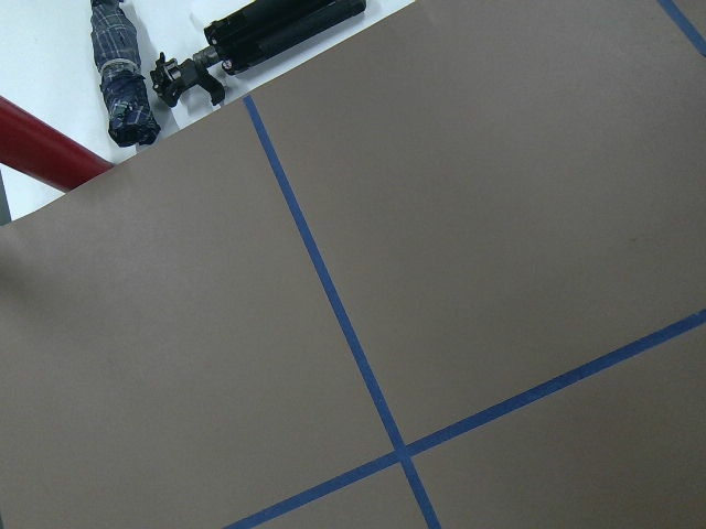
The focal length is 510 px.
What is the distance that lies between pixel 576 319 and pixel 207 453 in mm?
353

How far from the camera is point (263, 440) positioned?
471 millimetres

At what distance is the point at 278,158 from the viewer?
531 millimetres

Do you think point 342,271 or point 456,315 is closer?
point 456,315

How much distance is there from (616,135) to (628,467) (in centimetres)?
28.4

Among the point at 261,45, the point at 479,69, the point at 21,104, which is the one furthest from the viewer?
the point at 21,104

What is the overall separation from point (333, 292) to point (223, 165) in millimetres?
186

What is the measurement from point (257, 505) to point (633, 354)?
13.71 inches

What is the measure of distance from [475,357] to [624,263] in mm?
149

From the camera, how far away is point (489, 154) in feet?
1.58

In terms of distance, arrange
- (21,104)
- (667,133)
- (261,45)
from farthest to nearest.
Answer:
(21,104) → (261,45) → (667,133)

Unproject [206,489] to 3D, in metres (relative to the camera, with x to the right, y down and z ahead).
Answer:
(-0.135, 0.205, 0.473)

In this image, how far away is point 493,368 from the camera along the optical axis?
0.44 m

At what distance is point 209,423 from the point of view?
48.6cm

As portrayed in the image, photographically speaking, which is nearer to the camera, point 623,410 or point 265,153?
point 623,410

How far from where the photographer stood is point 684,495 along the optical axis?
1.282 ft

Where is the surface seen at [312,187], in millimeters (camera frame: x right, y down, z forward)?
(-41, -80, 515)

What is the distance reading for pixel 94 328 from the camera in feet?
1.75

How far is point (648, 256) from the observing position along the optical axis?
0.43 meters

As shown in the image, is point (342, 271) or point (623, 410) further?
point (342, 271)

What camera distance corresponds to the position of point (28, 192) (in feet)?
2.25

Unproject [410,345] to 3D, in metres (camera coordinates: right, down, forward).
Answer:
(0.051, 0.070, 0.460)

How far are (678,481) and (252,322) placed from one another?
1.253ft
